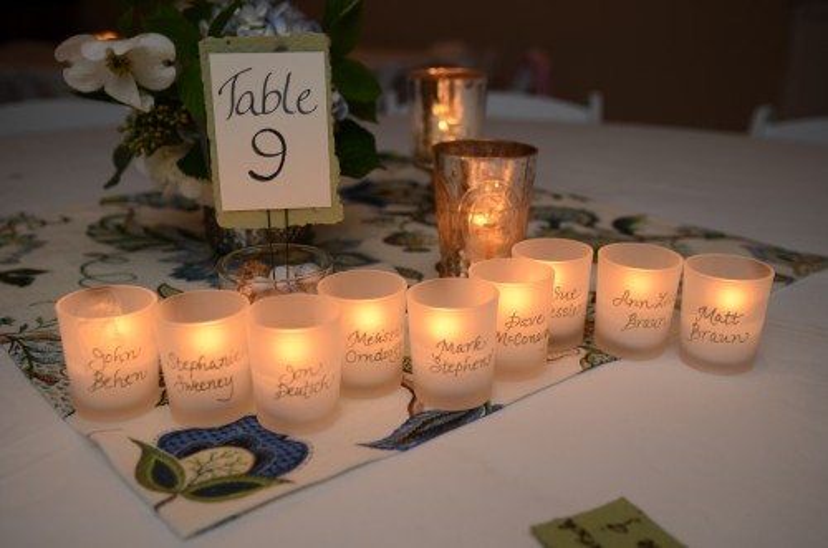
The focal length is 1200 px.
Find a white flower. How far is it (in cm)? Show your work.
Position in the image: (120, 67)
Opposite edges: (55, 57), (174, 72)
Size in pixels = √((174 - 55)² + (72 - 57)²) = 120 px
Real size ≈ 8.6 cm
Distance from the camera = focal length × real size / size in pixels = 1200 × 8.6 / 120 = 86.0 cm
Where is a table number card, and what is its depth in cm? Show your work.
Position in the image: (270, 129)
Opposite edges: (259, 37), (282, 225)
Size in pixels = √((282 - 259)² + (225 - 37)²) = 189 px
Real size ≈ 12.7 cm
Distance from the camera = focal length × real size / size in pixels = 1200 × 12.7 / 189 = 80.6 cm
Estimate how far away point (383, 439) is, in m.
0.706
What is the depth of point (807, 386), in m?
0.770
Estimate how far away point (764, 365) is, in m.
0.802
